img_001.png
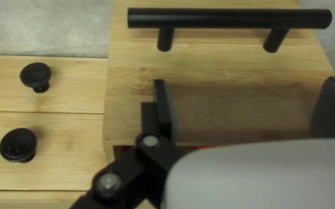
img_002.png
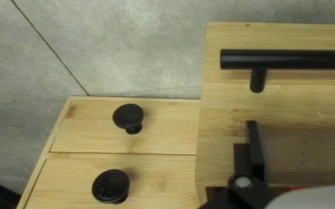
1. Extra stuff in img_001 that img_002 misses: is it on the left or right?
right
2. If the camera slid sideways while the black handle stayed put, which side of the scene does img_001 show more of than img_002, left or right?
right
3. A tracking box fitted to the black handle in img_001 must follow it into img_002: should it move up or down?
down
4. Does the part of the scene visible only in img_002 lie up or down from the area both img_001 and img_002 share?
up
